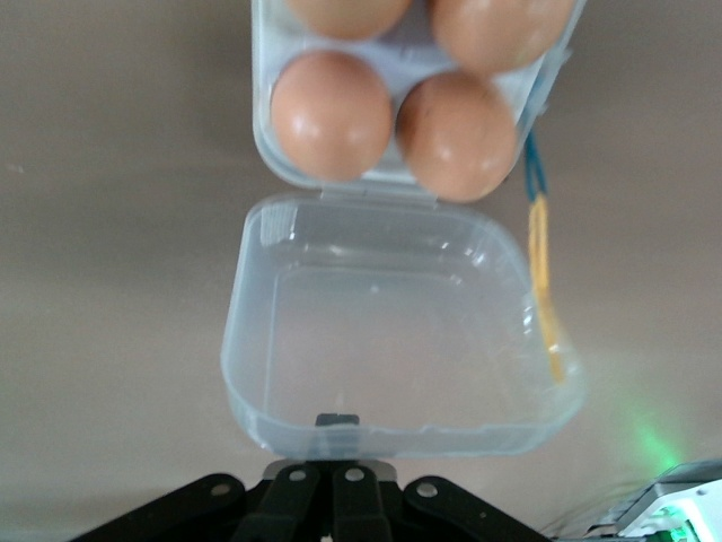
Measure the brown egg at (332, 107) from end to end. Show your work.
Actual size ~ 4.0 cm
Edge pixels: (332, 52), (332, 180)
Size in the image = 180 - 52 = 128 px
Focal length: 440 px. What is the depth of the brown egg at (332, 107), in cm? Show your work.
Distance = focal length * actual size / size in the image = 440 * 4.0 / 128 = 13.8 cm
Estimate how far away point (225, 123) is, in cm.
18.6
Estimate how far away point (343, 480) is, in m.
0.114
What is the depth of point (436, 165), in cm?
15.1
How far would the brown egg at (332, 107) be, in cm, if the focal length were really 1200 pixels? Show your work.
Distance = focal length * actual size / size in the image = 1200 * 4.0 / 128 = 37.5 cm
